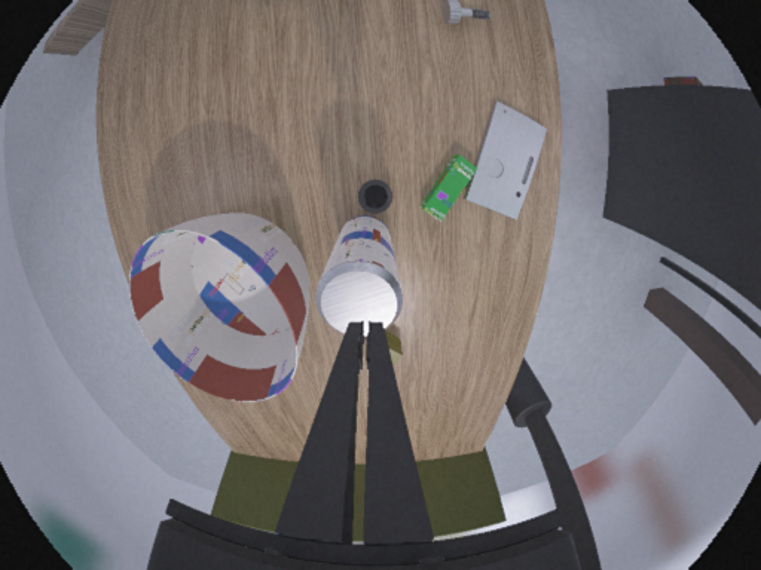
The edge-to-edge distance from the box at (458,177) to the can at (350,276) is 4.0 centimetres.
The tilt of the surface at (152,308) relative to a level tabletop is 87 deg.
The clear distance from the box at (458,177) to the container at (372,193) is 3.0 centimetres.
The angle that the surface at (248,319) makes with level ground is 0 deg.
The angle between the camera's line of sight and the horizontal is 63 deg.
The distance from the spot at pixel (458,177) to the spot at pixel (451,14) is 17.3 centimetres.
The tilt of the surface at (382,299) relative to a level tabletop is 0 deg.
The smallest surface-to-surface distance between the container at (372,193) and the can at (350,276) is 0.6 centimetres.
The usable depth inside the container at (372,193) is 1.6 centimetres.
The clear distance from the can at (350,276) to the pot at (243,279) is 3.4 centimetres.
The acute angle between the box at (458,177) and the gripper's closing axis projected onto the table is 58 deg.
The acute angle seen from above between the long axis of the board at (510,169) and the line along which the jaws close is 74 deg.
